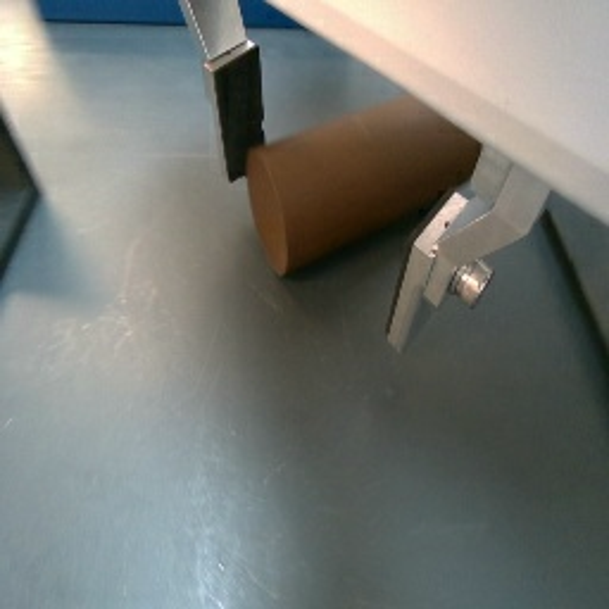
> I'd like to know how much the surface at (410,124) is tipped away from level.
17 degrees
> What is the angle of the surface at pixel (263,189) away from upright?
2 degrees
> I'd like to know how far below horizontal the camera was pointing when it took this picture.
53 degrees
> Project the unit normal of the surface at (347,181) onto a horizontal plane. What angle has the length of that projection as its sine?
44 degrees
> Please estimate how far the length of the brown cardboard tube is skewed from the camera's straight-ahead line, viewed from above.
66 degrees
